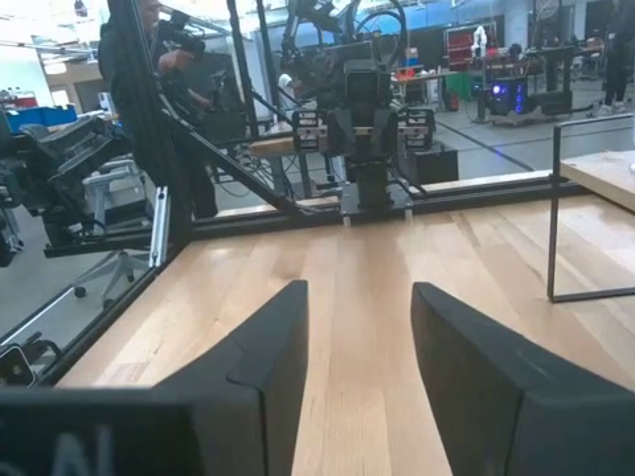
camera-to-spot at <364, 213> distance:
712 mm
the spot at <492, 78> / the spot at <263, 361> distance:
4687 mm
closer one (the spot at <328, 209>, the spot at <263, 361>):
The spot at <263, 361>
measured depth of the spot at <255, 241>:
733 mm
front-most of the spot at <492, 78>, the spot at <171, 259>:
The spot at <171, 259>
